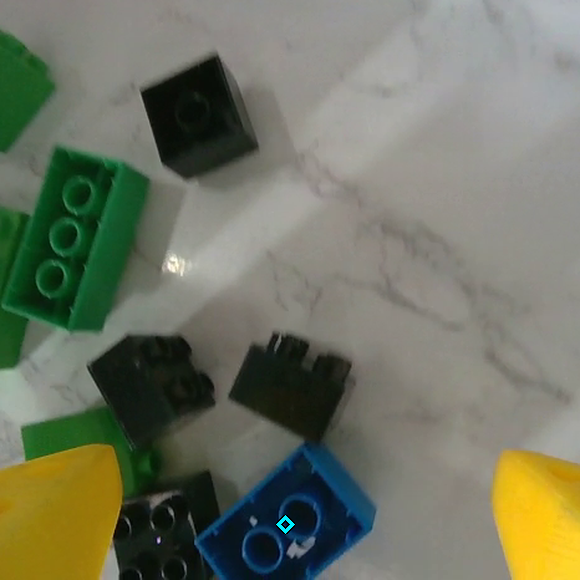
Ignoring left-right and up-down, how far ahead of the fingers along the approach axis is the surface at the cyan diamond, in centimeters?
It's 3.4 cm.
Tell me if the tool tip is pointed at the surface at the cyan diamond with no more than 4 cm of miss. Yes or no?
no
